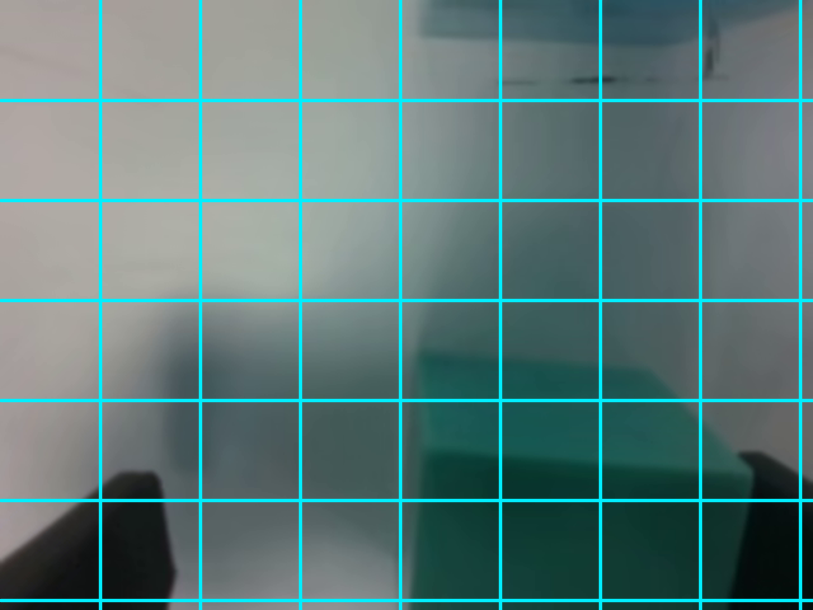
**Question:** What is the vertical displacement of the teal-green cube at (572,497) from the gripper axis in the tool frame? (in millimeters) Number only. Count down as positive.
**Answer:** -16

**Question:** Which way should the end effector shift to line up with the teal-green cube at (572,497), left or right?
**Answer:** right

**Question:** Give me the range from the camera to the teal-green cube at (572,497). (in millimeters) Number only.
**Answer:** 95

